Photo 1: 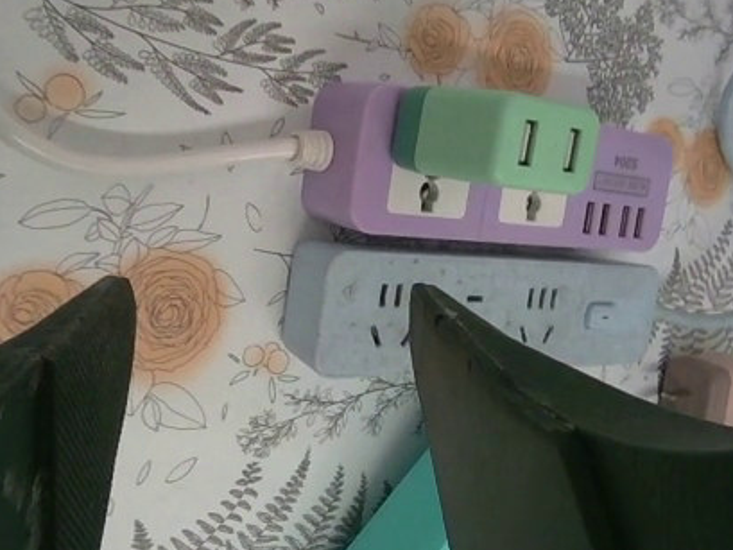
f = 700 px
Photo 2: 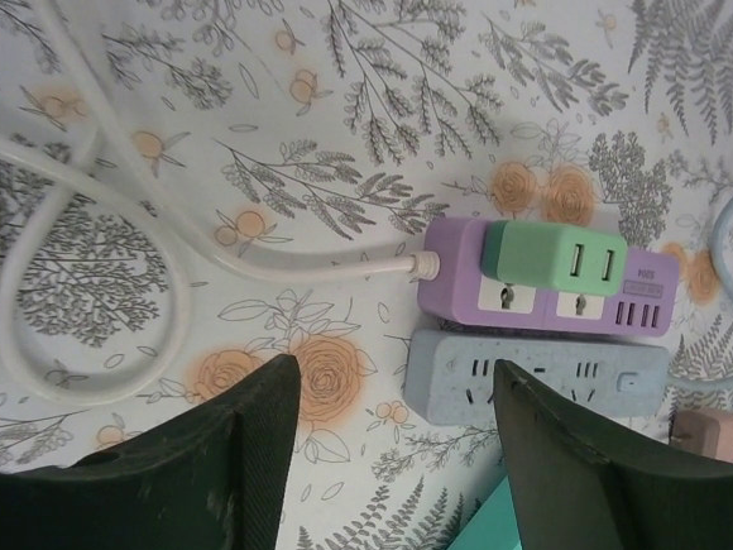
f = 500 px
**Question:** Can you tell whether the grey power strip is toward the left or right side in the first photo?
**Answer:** right

